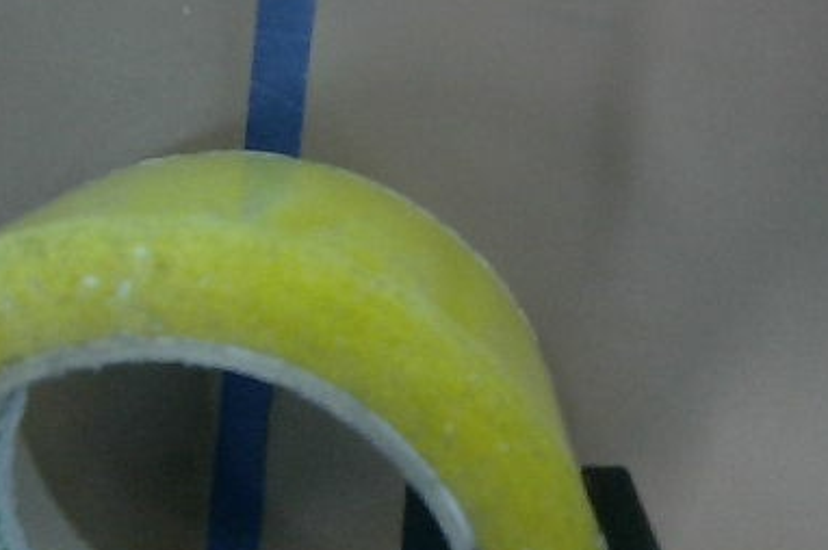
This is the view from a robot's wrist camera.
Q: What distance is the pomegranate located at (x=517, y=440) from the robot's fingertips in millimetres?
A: No pomegranate in view, so I can't say.
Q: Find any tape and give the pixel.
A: (x=289, y=273)
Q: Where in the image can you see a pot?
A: I can't tell, because I don't see any pot.
